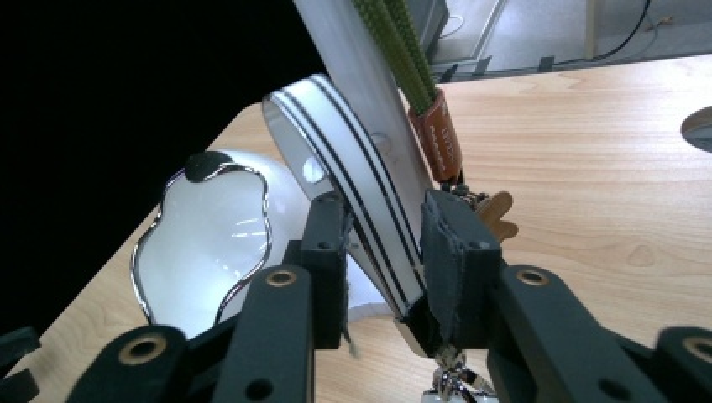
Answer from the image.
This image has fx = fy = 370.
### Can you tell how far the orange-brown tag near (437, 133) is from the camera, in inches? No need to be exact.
Along the camera's viewing axis, the orange-brown tag near (437, 133) is 5 in out.

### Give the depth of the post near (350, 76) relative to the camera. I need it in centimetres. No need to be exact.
Relative to the camera, the post near (350, 76) sits at a depth of 12 cm.

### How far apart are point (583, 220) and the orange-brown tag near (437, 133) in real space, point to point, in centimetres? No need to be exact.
The distance of point (583, 220) from the orange-brown tag near (437, 133) is about 15 cm.

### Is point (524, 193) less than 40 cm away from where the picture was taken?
Yes

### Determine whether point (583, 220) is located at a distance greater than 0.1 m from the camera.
Yes

